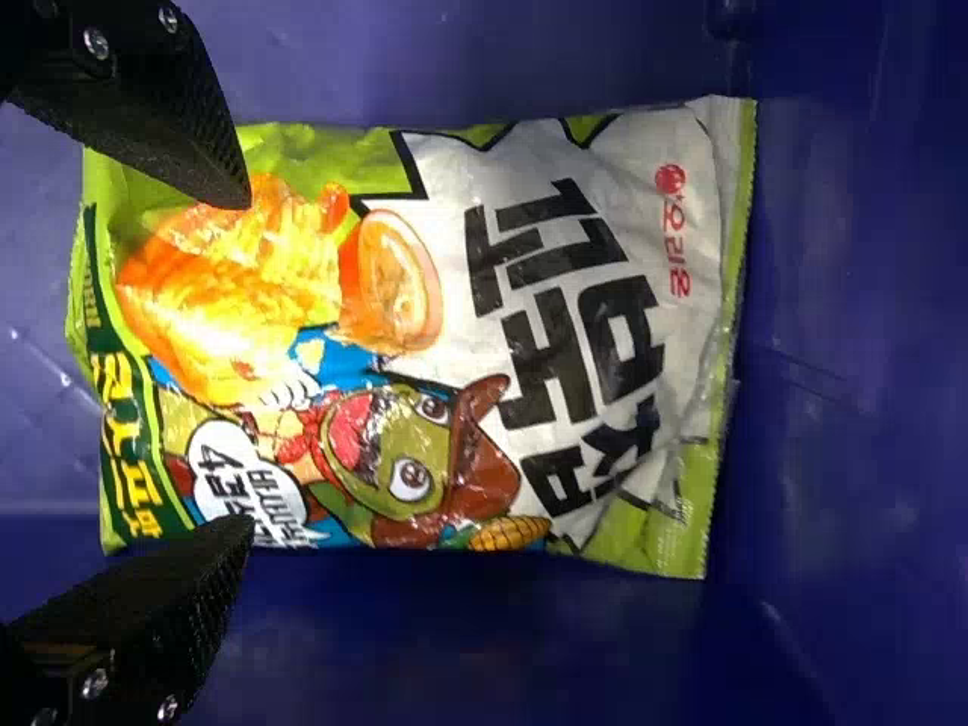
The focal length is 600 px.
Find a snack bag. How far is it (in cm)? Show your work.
Location: (583, 333)
Edges: (396, 546), (414, 132)
Size in the image = sqrt((414 - 396)^2 + (546 - 132)^2) = 414 px
Real size ≈ 13.7 cm
Distance = focal length * real size / size in the image = 600 * 13.7 / 414 = 19.9 cm
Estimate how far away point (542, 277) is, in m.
0.19
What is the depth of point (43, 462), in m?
0.25
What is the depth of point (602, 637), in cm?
18.7
